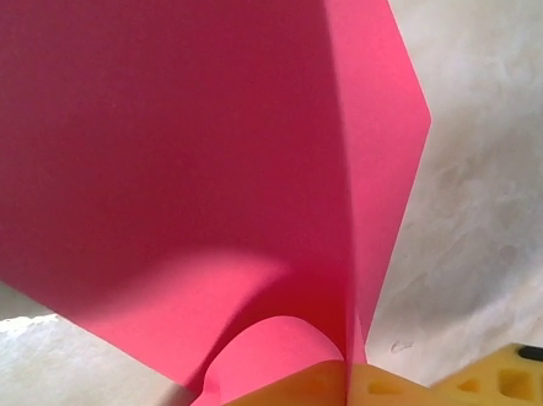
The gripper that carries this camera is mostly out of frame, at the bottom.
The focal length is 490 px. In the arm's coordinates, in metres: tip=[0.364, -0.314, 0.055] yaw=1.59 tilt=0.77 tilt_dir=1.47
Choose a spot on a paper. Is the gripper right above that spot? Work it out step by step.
Paper: at (194, 112)
Going straight down, the gripper lands at: (247, 301)
Gap right in the image ≈ -0.004 m
Gap up in the image ≈ 0.047 m
Image right, in the arm's axes = (cos(yaw), sin(yaw)) = (cos(1.59), sin(1.59)) = (-0.019, 1.000)
Image up, in the arm's axes = (-sin(yaw), cos(yaw)) = (-1.000, -0.019)
Move = gap right × image right + gap up × image up = -0.004 × (-0.019, 1.000) + 0.047 × (-1.000, -0.019) = (-0.047, -0.005) m
Goal = tip + move = (0.364, -0.314) + (-0.047, -0.005) = (0.317, -0.319) m
Length of the move = √((-0.047)² + (-0.005)²) = 0.047 m
Lined up (within 0.02 m)? 0.047 ≥ 0.02, so no
